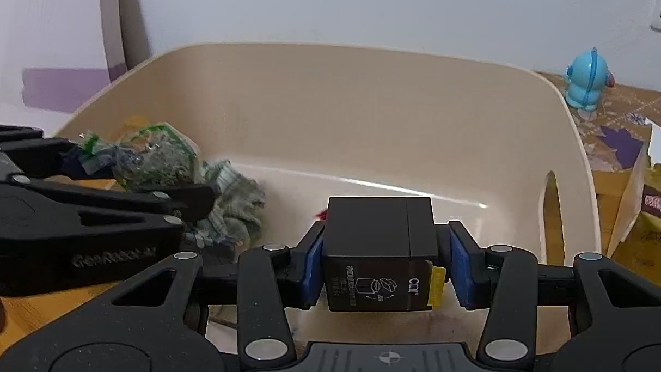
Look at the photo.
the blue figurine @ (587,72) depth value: 40.7 cm
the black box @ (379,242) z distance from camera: 12.1 cm
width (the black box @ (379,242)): 3.4 cm
